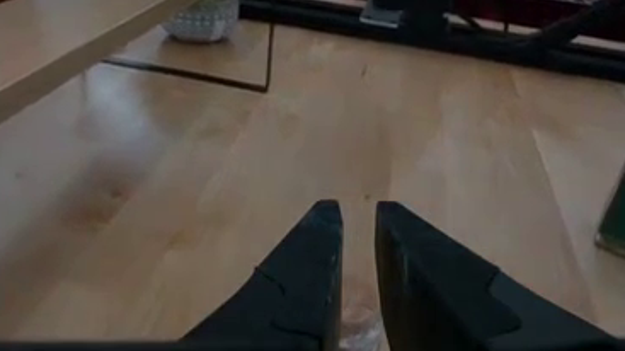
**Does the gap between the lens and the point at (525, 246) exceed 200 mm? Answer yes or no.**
Yes

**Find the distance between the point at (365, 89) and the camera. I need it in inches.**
22.1 in

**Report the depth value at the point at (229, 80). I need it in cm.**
53.5 cm

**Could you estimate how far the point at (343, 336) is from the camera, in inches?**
9.0 in

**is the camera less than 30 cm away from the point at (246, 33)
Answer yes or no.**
No

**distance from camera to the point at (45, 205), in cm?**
35.3 cm

